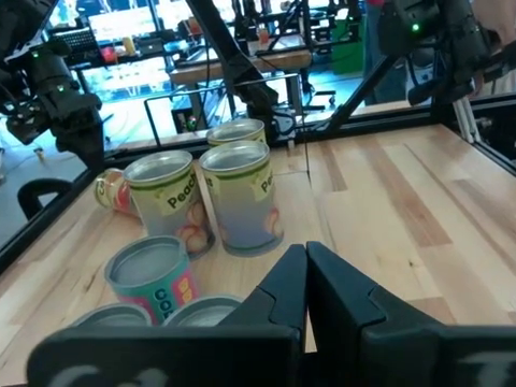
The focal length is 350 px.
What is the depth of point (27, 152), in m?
3.57
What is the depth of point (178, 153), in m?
0.36
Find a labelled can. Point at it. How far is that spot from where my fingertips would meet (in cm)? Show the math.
Where the fingertips would meet: pixel (303, 258), depth ~ 11.0 cm
Labelled can: pixel (235, 162), depth ~ 32.7 cm
Ahead = object depth - fingertip depth = 32.7 - 11.0 = 21.7 cm
Right of the fingertips ~ -4.3 cm
Down from the fingertips ~ -5.1 cm
Total distance = sqrt(ahead**2 + right**2 + down**2) = sqrt(21.7**2 + (-4.3)**2 + (-5.1)**2) = 22.7 cm
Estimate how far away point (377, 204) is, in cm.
48.2
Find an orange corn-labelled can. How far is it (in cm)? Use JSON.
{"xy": [113, 197], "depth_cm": 54.3}
